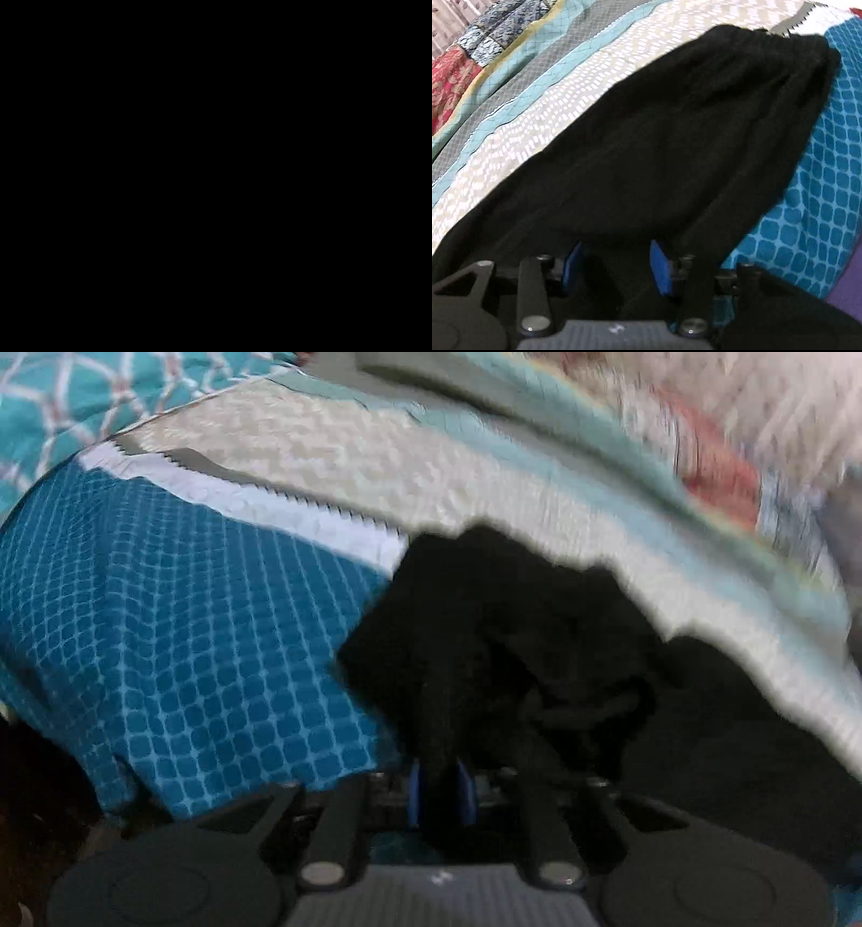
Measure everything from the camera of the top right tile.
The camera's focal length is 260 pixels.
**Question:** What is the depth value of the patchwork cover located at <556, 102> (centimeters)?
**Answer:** 34.1 cm, roughly.

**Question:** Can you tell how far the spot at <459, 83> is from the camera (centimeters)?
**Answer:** Around 54.0 cm.

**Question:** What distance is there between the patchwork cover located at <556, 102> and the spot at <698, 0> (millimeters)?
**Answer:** Around 277 mm.

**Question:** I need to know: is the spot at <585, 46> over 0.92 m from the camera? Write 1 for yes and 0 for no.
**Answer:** 0

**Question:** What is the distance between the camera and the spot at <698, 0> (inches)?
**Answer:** Somewhere near 14.2 in.

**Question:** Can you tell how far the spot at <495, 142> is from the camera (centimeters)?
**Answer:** I'd say 35.6 cm.

